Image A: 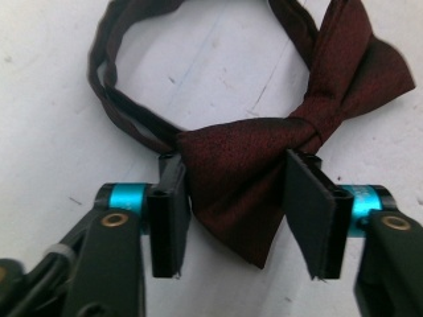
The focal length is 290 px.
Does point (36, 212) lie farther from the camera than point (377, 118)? no
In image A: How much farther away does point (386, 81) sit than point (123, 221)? 47 mm more distance.
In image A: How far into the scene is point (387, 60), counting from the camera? Somewhere near 115 mm.
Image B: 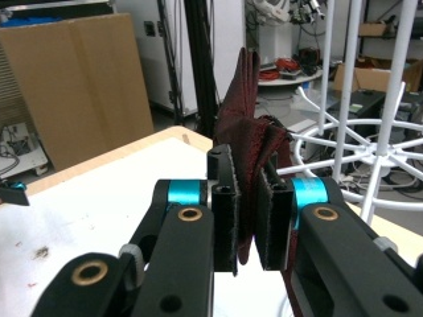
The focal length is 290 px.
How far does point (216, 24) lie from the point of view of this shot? 2307 mm, roughly.
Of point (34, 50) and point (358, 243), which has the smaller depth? Point (358, 243) is closest.
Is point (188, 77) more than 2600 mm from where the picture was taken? no
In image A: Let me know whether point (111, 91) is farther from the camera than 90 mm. yes
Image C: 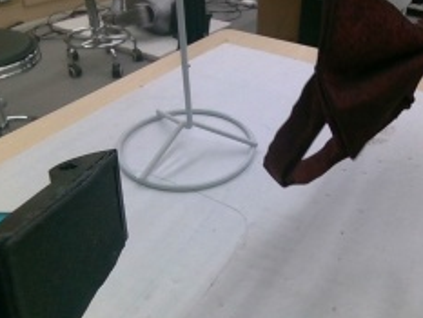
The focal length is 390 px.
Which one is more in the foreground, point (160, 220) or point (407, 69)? Pretty sure it's point (407, 69).
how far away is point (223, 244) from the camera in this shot It's 302 mm away.
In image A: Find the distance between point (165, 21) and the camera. I'd say 139 mm.
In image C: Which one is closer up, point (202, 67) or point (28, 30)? Point (202, 67) is closest.
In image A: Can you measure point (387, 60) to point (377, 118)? Looks like 32 mm.
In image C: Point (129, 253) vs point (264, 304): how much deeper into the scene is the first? By about 41 mm.
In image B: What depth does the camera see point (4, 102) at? Estimated at 2140 mm.
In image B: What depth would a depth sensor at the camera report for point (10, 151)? That's 2038 mm.
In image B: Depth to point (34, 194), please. Close to 544 mm.
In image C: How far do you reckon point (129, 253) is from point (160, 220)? Estimated: 37 mm.
